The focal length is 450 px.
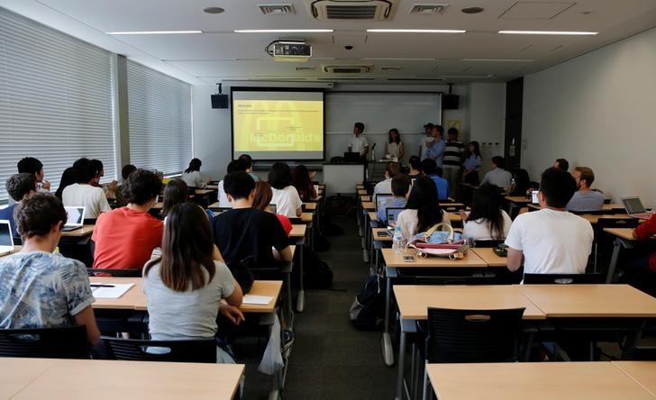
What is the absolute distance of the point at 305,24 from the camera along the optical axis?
586cm

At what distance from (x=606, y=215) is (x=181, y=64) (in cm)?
763

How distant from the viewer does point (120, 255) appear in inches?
117

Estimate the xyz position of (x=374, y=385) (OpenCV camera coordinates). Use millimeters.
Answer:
(320, 1276, 3127)

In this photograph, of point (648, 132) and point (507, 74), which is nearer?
point (648, 132)

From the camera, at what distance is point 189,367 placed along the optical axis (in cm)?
174

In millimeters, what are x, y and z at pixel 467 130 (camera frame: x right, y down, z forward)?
(3672, -1842, 11969)

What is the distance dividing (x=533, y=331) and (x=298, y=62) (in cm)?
729

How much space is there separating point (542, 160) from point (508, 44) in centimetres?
342

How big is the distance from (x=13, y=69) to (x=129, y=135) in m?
2.88

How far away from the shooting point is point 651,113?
6250mm

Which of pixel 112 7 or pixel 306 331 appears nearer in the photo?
pixel 306 331

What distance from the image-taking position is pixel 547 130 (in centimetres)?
930

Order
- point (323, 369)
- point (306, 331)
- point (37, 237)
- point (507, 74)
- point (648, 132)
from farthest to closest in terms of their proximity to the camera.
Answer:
1. point (507, 74)
2. point (648, 132)
3. point (306, 331)
4. point (323, 369)
5. point (37, 237)

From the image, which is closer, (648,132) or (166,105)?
(648,132)

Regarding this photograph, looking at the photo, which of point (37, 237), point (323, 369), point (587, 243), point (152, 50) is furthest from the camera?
point (152, 50)

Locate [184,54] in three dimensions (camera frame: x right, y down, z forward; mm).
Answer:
(-2491, -2522, 7863)

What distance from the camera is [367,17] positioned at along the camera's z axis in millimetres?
5223

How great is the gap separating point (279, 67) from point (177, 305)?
788 centimetres

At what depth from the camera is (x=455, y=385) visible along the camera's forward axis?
5.32ft

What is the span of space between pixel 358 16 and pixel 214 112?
25.2 feet

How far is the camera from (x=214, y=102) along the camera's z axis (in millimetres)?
11602

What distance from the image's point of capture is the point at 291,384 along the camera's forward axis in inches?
124
